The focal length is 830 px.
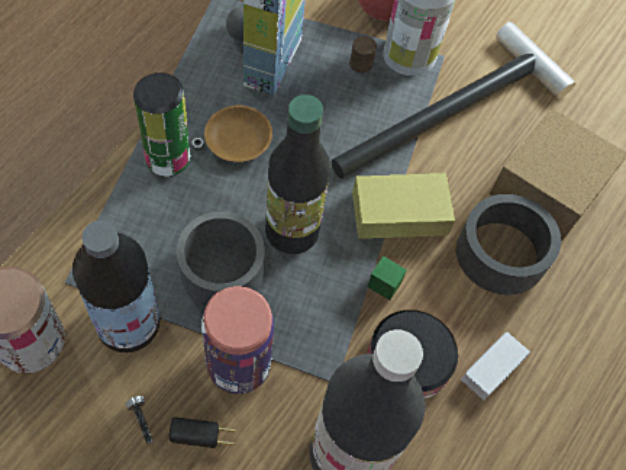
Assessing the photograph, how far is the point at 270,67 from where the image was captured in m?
0.97

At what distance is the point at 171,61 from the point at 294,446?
155.9 centimetres

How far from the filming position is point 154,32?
2232 mm

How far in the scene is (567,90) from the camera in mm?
1035

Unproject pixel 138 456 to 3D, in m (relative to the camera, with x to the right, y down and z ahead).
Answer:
(-0.171, 0.217, 0.811)

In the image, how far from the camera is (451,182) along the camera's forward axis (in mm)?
981

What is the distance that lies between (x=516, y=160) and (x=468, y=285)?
0.14 meters

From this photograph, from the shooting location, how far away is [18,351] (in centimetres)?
77.7

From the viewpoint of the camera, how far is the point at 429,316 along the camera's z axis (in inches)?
34.06

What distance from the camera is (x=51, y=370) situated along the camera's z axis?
841 millimetres

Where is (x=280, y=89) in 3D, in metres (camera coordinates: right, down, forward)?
(-0.040, -0.180, 1.023)

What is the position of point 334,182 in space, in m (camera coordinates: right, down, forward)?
(0.023, -0.061, 0.967)

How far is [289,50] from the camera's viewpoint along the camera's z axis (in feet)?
3.31

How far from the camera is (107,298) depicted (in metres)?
0.73
